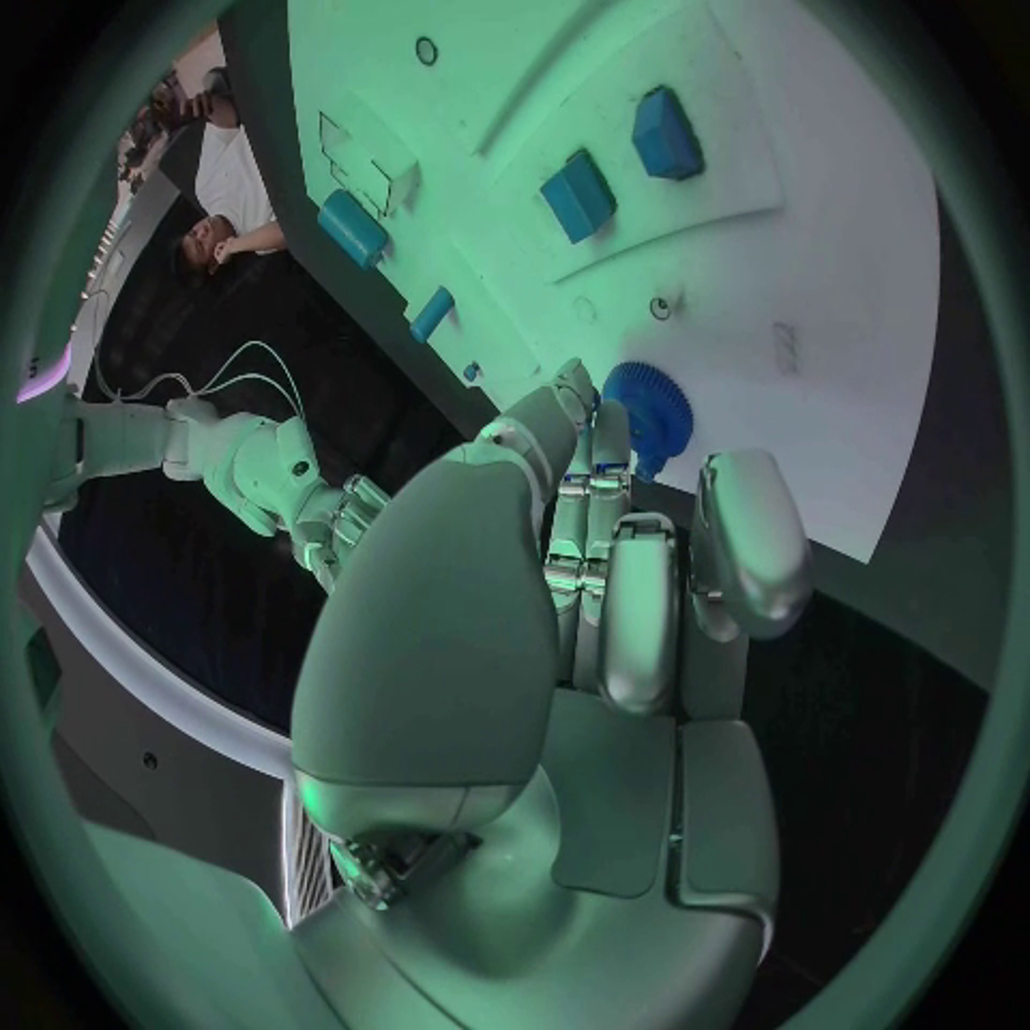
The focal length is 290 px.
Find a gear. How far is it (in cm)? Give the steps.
Location: (646, 415)
Opposite edges: (630, 362), (671, 458)
Apparent span = sqrt((671 - 630)**2 + (458 - 362)**2) = 104 px
True span ~ 5.3 cm
Distance from the camera = focal length * true span / apparent span = 290 * 5.3 / 104 = 14.8 cm
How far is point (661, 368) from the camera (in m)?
0.14
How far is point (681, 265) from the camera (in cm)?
8.6
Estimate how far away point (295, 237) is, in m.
0.33
